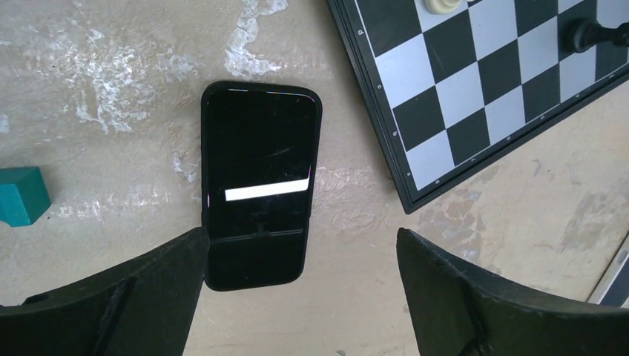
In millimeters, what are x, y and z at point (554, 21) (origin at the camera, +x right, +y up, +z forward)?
(169, 115, 227)

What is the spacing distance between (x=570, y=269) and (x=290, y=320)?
371 millimetres

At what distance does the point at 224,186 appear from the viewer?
0.21 meters

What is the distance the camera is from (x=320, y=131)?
21.6 centimetres

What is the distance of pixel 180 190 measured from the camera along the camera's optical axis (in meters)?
0.21

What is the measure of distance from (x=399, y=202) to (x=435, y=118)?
8.0 cm

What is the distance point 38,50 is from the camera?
0.526 feet

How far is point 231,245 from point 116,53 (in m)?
0.14

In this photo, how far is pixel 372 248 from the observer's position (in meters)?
0.28

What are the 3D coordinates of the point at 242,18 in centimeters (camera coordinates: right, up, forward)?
(-4.4, 9.4, 18.3)

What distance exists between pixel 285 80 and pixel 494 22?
146mm

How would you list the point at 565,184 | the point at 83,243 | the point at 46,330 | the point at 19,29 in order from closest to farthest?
the point at 46,330 → the point at 19,29 → the point at 83,243 → the point at 565,184

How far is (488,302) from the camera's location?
0.230ft

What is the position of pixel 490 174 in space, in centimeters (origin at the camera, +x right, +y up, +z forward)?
(15.9, 0.6, 29.5)

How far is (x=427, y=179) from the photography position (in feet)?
0.81

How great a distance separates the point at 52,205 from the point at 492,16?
0.993 feet

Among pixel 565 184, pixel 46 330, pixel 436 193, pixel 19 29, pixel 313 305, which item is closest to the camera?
pixel 46 330

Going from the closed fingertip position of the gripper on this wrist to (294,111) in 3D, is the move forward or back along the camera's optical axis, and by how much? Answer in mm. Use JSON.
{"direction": "forward", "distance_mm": 56}

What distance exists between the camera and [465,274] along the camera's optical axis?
3.49 inches

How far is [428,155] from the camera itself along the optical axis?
23.7 cm

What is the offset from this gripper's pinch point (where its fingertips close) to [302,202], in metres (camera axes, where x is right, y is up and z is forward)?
(-0.004, 0.009, 0.082)

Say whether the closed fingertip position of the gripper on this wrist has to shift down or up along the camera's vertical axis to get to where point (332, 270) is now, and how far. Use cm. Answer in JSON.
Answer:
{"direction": "down", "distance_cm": 5.4}

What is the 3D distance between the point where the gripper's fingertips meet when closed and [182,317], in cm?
5.9

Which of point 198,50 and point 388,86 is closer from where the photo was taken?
point 198,50

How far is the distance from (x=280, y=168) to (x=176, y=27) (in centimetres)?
10.2

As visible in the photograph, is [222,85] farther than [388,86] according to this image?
No

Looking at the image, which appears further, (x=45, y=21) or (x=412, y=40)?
(x=412, y=40)
